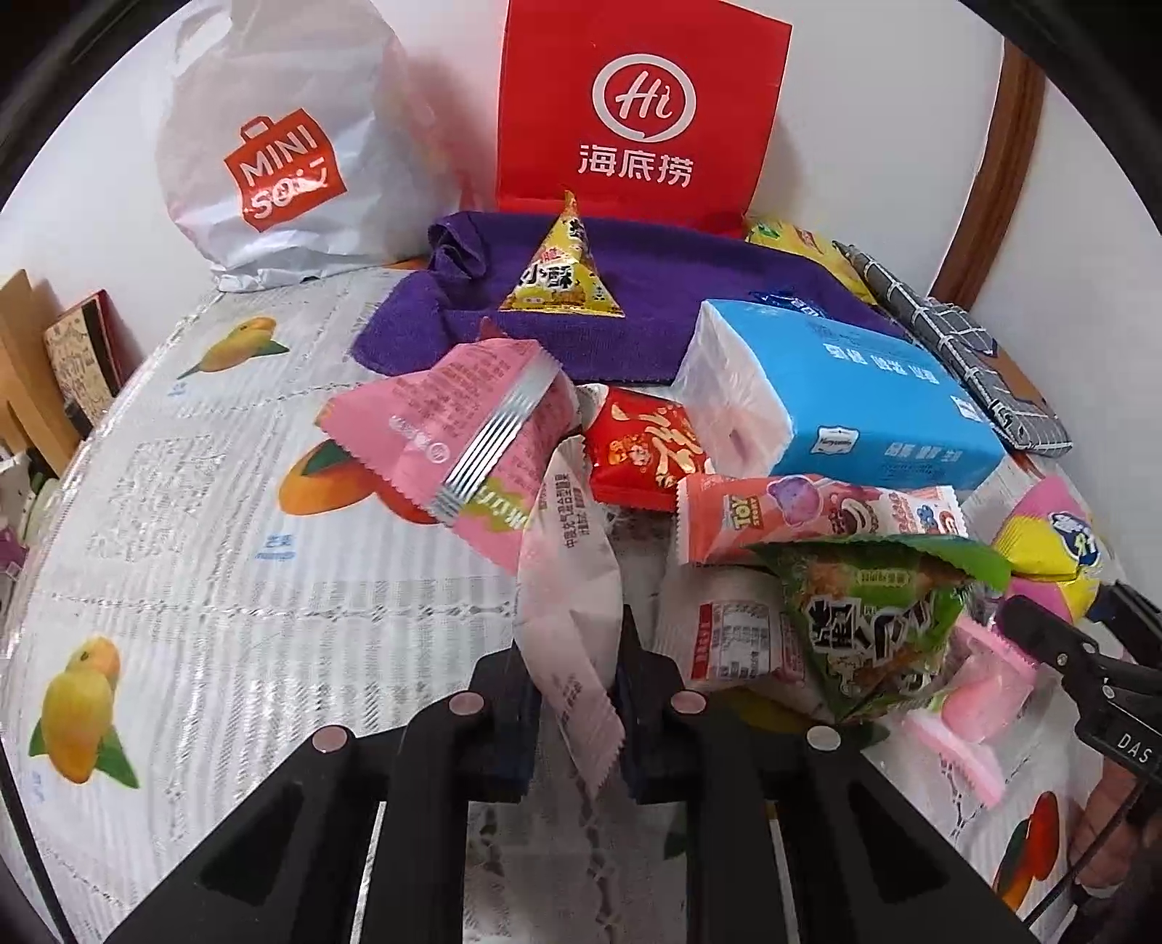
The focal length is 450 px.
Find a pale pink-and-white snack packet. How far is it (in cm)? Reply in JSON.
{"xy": [566, 630], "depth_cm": 8.3}
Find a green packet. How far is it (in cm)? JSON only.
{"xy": [873, 608], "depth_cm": 8.7}
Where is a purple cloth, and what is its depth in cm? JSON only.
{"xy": [659, 273], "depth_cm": 31.7}
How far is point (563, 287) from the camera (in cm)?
22.7
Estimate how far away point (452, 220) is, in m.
0.278
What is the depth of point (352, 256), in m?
0.287
